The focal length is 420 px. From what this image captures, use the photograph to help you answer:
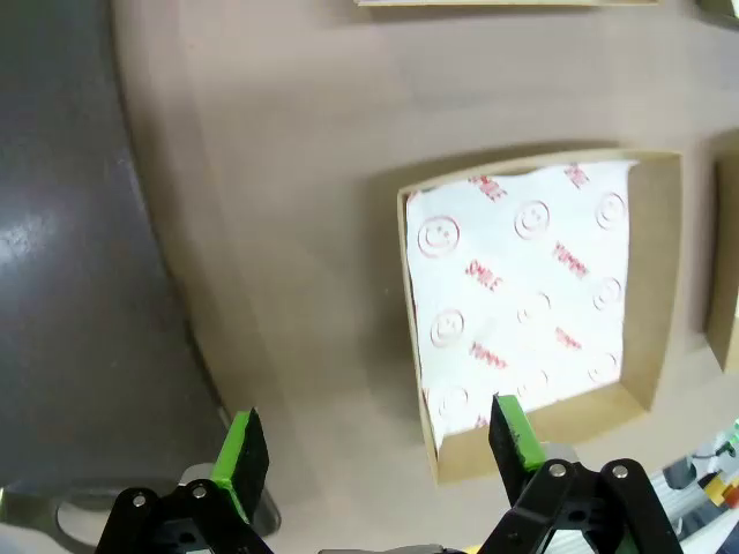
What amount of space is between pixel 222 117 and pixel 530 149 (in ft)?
0.418

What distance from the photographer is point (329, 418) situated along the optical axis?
7.89 inches

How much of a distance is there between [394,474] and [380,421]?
4.2cm

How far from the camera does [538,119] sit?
16.0cm

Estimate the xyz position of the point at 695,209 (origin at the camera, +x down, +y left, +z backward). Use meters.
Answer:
(-0.042, -0.185, -0.183)

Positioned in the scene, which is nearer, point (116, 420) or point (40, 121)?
point (40, 121)

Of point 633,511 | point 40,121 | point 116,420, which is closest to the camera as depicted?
point 633,511

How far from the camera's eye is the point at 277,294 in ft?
0.572

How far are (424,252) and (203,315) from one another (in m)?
0.099

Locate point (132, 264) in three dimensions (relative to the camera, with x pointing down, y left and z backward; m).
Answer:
(-0.008, 0.101, -0.159)

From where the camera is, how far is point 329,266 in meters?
0.173

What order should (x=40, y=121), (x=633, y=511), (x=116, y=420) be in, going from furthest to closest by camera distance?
(x=116, y=420) → (x=40, y=121) → (x=633, y=511)

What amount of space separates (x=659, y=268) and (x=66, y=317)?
0.290 m

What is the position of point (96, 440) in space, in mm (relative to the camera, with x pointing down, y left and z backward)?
(90, 155, -190)

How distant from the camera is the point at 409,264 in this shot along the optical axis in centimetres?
16.8

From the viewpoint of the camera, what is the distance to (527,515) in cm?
8.0

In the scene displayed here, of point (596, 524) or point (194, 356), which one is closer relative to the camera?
point (596, 524)

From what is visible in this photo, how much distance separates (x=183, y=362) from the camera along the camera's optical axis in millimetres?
178

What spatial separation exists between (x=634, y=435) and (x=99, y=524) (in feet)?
1.244

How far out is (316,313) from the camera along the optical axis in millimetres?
179

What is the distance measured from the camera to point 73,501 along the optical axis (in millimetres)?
209

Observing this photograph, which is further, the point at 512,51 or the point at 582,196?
the point at 582,196

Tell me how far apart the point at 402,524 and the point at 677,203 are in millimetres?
243
